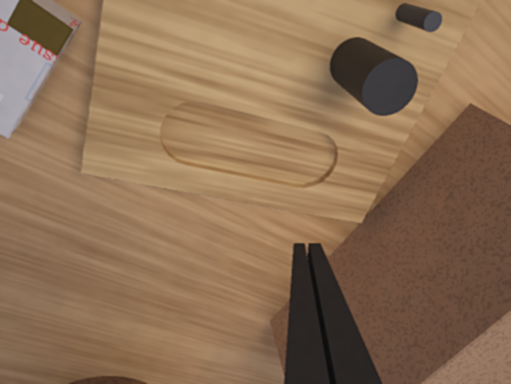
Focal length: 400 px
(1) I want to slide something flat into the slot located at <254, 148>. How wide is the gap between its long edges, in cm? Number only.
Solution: 3.1
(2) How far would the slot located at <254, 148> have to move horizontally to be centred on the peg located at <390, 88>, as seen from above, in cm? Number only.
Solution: 5.8
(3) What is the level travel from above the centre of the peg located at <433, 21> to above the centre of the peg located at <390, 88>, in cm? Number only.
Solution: 2.8
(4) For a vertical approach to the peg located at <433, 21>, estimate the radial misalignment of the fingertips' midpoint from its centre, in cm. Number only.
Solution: 7.7
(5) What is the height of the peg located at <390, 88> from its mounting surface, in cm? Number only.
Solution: 3.5
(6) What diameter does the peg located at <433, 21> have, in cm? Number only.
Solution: 0.7
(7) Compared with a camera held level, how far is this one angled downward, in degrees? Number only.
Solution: 56
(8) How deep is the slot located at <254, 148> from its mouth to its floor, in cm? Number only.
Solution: 0.4
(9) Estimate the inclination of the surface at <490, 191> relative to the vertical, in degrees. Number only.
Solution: 0
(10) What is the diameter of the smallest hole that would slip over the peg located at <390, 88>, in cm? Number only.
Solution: 2.1
